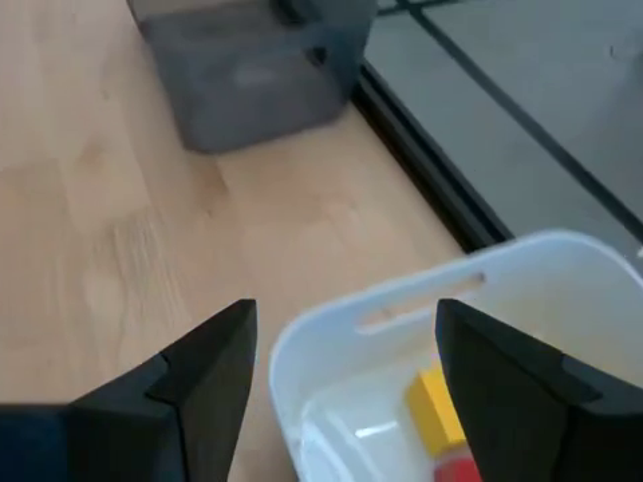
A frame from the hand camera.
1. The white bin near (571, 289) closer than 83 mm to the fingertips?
no
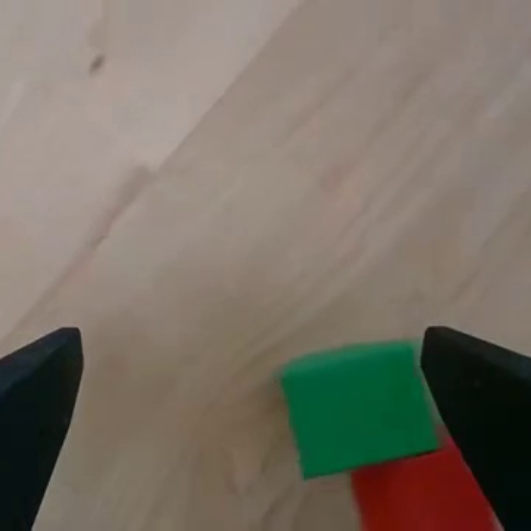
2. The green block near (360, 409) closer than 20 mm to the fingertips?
no
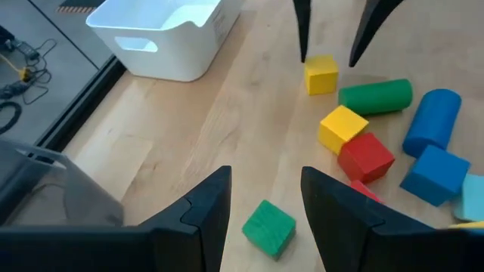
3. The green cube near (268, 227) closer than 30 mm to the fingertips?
no
